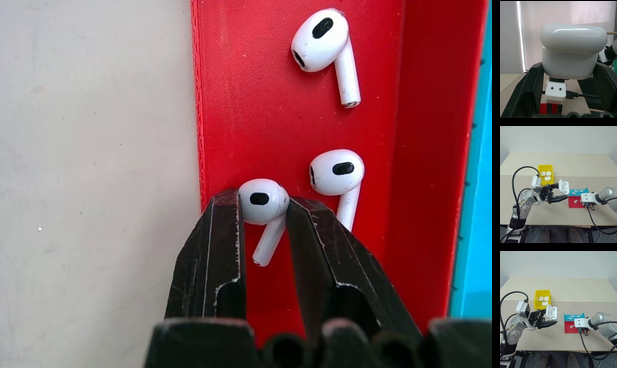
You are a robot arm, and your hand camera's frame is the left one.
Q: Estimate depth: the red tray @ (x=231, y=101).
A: roughly 10.9cm
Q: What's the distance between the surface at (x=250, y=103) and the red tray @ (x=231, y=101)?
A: roughly 0.7cm
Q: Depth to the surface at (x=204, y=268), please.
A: roughly 6.3cm
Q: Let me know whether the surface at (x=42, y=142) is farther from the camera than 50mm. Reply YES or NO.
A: YES
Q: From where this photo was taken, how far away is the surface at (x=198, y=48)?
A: roughly 10.3cm
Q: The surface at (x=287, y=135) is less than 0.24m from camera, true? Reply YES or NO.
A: YES
